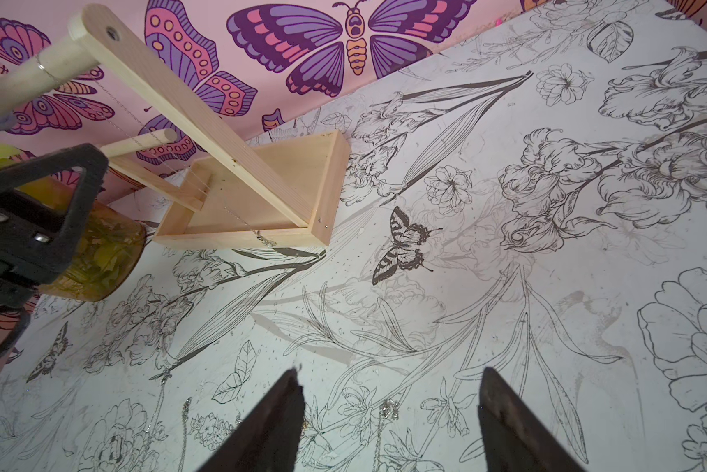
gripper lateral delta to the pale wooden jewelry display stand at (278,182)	Left: 0.116 m
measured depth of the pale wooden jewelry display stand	0.289 m
